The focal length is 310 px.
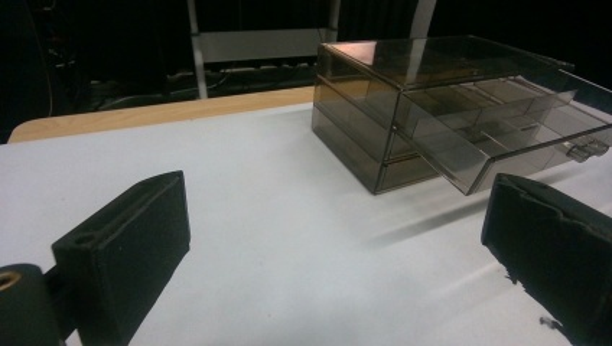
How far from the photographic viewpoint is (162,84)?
155.8cm

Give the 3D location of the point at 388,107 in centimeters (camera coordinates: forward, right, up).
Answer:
(25.2, 6.7, 5.3)

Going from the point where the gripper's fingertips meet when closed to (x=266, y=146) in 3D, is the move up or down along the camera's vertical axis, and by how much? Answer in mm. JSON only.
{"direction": "up", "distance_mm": 38}

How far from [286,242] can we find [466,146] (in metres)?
0.145

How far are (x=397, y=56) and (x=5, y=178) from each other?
381 millimetres

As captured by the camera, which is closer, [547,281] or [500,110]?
[547,281]

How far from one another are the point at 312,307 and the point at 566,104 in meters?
0.322

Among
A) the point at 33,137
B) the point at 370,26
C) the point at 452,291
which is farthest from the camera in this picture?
the point at 370,26

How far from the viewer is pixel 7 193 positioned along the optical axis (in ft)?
0.875

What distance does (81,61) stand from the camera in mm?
1584

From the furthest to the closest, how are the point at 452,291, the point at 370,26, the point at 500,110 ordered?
1. the point at 370,26
2. the point at 500,110
3. the point at 452,291

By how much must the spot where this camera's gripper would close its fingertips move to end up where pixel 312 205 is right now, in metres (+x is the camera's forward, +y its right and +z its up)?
(0.166, -0.004, -0.021)

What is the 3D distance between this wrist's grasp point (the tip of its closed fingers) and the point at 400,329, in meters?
0.132

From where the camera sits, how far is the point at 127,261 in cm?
6.3

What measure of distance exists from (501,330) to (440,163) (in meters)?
0.114

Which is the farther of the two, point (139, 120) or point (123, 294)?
point (139, 120)

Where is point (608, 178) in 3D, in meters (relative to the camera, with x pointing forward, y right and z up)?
(0.347, 0.337, -0.005)

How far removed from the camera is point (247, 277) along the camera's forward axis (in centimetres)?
21.8

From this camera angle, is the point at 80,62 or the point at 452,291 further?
the point at 80,62

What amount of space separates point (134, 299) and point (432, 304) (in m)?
0.199

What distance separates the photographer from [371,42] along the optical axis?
342mm

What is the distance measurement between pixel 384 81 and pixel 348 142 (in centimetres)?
8.0

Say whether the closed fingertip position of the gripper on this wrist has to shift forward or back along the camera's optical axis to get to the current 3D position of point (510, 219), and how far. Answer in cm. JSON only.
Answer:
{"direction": "back", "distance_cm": 3.5}

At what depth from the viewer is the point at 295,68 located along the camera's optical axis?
7.456 ft

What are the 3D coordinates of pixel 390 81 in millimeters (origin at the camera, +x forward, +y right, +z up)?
(248, 67, 73)

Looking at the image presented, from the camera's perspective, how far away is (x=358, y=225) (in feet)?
0.867

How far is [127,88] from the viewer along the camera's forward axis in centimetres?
162.9
